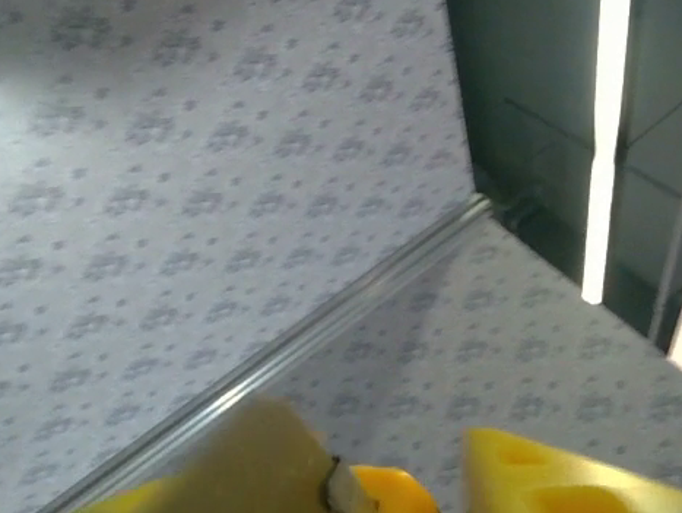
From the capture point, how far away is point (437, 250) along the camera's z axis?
0.932 metres

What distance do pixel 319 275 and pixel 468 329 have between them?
237 millimetres

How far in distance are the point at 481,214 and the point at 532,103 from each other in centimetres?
262.5

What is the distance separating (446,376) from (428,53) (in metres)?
0.445

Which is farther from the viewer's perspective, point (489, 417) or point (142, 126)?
point (489, 417)

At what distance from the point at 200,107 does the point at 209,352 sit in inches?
14.96

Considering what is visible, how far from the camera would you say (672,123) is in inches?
97.94

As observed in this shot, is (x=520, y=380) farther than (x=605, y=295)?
No

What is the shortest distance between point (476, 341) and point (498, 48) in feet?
9.474

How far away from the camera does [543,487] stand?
68mm

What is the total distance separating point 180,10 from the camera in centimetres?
54.5

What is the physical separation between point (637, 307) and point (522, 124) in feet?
4.334

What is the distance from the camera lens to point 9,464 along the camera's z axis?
0.770 metres

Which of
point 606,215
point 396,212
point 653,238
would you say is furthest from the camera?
point 653,238

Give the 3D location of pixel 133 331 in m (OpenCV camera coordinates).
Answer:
(-0.263, 0.094, 0.747)

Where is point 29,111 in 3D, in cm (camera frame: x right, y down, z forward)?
(-28.1, -13.1, 53.1)

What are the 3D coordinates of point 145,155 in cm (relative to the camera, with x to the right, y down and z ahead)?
(-20.5, -10.6, 61.5)

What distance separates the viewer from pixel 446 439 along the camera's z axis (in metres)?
0.765

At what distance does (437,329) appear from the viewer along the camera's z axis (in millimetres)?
865

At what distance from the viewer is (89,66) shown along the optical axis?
53.5 cm

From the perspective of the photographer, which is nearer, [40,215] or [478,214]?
[40,215]

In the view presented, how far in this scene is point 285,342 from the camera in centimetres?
90.5

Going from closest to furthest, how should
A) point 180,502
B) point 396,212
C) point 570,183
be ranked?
point 180,502 < point 396,212 < point 570,183
